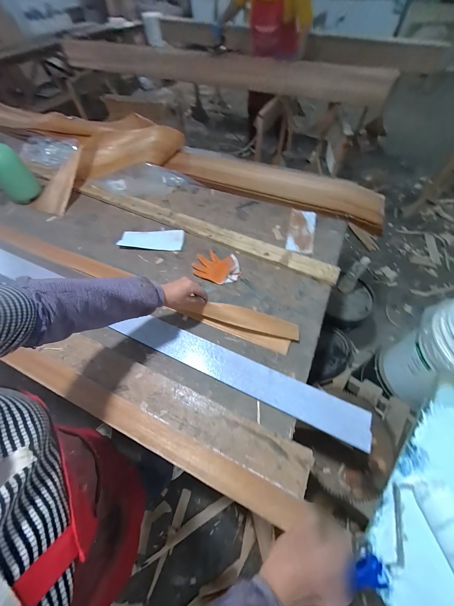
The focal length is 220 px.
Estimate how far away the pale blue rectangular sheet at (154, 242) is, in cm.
79.9
